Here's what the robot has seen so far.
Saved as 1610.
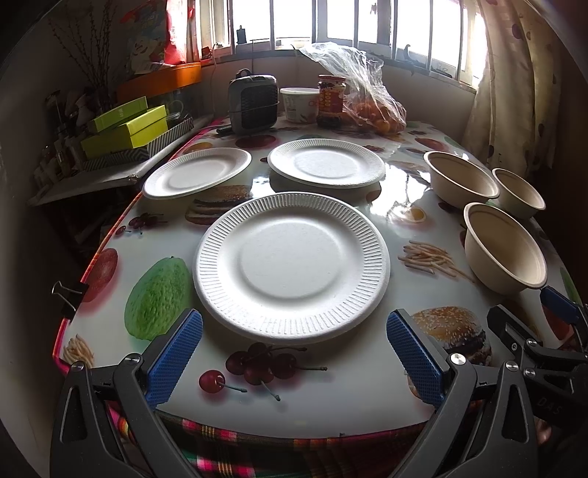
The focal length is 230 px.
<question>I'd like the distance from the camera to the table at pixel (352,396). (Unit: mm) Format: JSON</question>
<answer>{"value_mm": 120}</answer>
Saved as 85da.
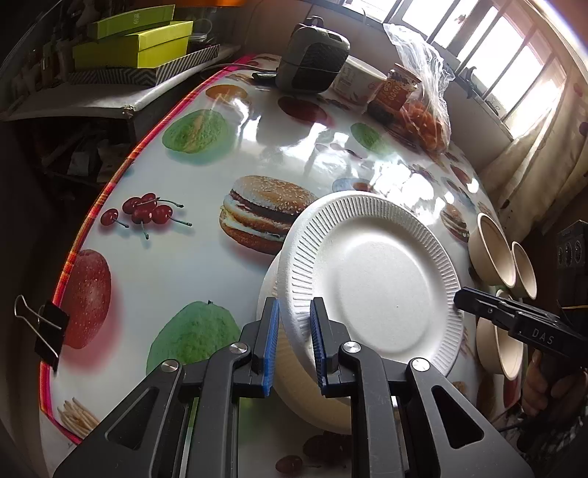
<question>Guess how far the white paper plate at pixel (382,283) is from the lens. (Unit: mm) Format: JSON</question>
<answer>{"value_mm": 159}</answer>
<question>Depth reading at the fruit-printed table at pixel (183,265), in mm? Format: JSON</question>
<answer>{"value_mm": 151}</answer>
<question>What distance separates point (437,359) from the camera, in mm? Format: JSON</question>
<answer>{"value_mm": 132}</answer>
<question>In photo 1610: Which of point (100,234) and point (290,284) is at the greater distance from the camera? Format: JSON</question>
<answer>{"value": "point (100,234)"}</answer>
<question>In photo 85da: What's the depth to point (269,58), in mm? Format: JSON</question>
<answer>{"value_mm": 407}</answer>
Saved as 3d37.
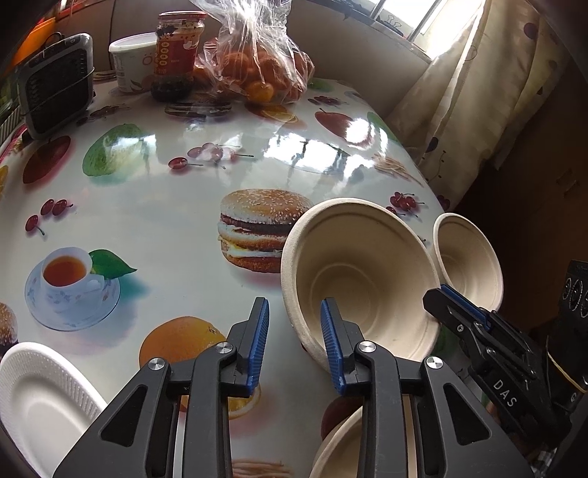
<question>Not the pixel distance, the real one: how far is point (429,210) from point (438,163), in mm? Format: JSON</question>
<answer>{"value_mm": 228}</answer>
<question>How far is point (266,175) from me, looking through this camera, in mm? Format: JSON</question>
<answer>{"value_mm": 214}</answer>
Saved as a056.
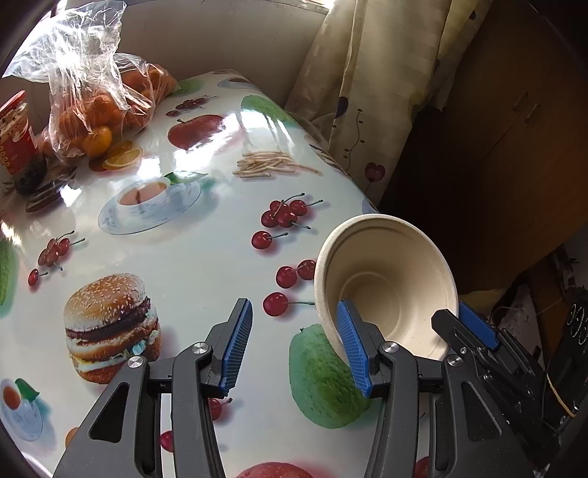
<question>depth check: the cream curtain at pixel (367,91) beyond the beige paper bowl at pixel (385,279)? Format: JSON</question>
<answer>{"value": true}</answer>
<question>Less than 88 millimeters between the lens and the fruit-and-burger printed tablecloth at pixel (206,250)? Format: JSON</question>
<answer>{"value": false}</answer>
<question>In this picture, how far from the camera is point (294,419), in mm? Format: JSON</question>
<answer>{"value_mm": 130}</answer>
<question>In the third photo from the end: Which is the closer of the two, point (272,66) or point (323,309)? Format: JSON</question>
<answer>{"value": "point (323,309)"}</answer>
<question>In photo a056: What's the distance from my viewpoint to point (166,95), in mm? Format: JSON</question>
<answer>{"value_mm": 272}</answer>
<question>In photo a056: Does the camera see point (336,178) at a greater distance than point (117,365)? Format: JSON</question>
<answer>{"value": true}</answer>
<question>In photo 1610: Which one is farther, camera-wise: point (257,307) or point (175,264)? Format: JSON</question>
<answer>{"value": "point (175,264)"}</answer>
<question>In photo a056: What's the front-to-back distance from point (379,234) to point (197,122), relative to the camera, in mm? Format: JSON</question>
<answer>{"value_mm": 78}</answer>
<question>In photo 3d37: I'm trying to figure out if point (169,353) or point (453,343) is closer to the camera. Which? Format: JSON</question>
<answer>{"value": "point (169,353)"}</answer>
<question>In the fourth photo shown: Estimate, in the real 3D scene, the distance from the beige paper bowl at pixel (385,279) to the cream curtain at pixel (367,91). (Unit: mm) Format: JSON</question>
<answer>{"value_mm": 320}</answer>
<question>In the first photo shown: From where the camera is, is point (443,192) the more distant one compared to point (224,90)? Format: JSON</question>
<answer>{"value": false}</answer>
